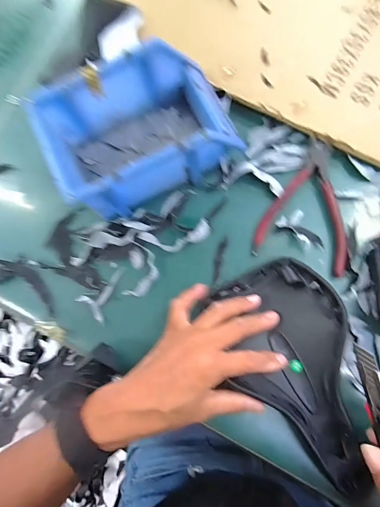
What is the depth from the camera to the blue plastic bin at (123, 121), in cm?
29.3
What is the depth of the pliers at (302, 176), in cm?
30.7
